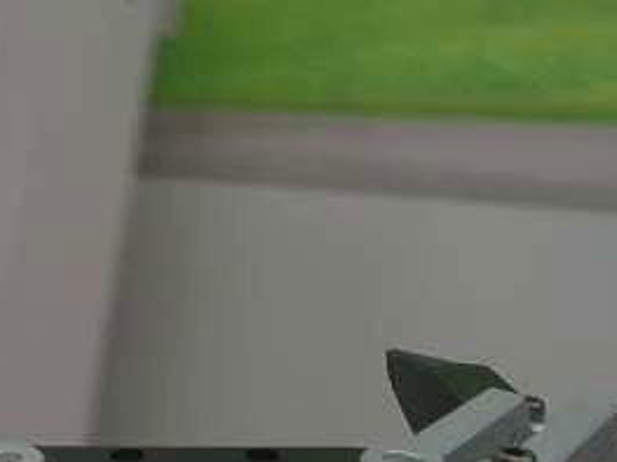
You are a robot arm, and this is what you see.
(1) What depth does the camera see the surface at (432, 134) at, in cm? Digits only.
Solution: 99.0
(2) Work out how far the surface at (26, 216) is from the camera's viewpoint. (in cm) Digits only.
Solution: 69.2
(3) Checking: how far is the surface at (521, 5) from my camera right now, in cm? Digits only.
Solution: 98.1
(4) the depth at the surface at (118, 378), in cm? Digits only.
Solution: 105.5
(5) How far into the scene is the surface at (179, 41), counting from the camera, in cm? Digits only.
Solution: 109.6
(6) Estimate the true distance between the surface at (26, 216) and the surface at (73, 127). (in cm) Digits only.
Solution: 9.5
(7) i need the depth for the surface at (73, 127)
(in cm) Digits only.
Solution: 74.5
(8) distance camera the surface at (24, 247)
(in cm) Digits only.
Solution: 69.3
